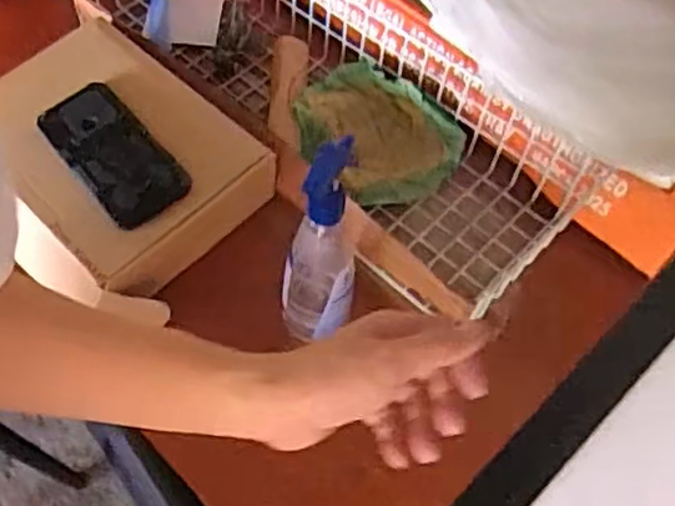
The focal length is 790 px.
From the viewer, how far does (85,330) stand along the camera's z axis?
0.43 metres

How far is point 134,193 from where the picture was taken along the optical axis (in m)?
0.69

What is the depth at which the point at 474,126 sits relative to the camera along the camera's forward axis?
0.80 meters

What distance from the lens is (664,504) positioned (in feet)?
1.38

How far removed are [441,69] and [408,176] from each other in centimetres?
11.0

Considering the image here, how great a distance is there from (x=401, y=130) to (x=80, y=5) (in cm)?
36.5

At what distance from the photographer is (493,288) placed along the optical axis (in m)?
0.75

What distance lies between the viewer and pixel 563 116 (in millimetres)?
729

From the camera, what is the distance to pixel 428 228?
30.73 inches

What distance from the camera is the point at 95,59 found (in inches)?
29.48

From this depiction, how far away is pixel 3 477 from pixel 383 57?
1.00 meters

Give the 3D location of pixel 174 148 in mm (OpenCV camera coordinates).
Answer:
(-148, -94, 694)

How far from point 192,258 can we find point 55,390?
0.969 feet

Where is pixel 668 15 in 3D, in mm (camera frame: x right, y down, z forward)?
(281, -209, 741)

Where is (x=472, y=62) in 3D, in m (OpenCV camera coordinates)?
(0.122, -0.180, 0.770)

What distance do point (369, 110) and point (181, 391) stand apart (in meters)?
0.47

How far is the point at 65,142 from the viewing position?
0.71 metres

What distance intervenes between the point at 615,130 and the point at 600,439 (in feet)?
1.16
